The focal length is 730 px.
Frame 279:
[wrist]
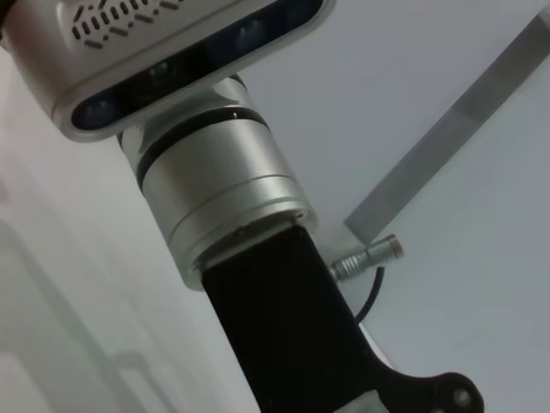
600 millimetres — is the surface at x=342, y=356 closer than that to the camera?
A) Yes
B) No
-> A)
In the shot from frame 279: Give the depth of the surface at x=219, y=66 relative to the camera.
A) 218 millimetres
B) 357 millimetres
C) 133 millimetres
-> A)
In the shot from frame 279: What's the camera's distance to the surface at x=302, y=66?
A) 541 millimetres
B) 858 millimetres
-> B)
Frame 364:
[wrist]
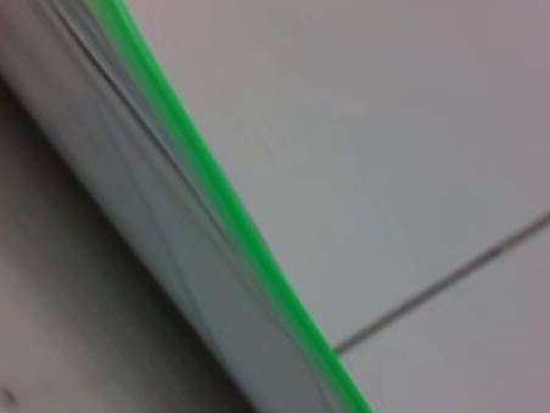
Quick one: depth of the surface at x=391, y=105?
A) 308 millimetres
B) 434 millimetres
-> B)
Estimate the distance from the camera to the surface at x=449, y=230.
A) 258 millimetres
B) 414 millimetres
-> B)
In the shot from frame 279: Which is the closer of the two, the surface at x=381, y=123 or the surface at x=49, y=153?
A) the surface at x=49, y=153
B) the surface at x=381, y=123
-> A)
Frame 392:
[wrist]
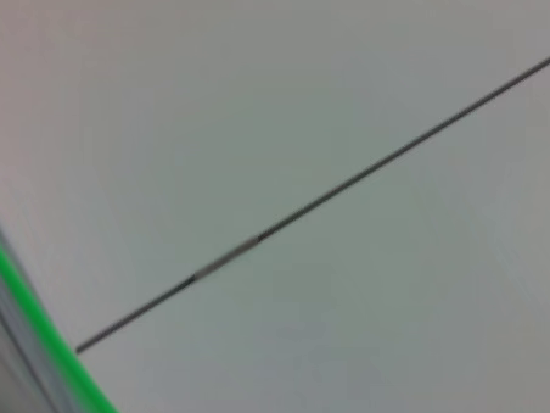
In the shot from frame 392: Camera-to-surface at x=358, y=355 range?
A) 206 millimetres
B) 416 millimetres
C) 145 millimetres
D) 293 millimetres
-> B)
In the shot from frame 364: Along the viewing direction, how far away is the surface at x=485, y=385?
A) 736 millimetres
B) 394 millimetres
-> B)
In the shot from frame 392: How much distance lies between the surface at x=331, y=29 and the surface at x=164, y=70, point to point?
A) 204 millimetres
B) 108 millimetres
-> B)
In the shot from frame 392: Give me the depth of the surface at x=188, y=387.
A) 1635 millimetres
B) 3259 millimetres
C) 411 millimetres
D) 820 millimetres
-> C)
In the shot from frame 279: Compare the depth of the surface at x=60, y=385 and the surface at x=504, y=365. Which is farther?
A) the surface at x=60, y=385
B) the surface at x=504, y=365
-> B)
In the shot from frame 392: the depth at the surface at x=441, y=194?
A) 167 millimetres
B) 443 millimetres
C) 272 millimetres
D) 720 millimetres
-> B)
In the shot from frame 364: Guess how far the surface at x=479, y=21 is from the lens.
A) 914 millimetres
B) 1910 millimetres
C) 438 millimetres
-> C)
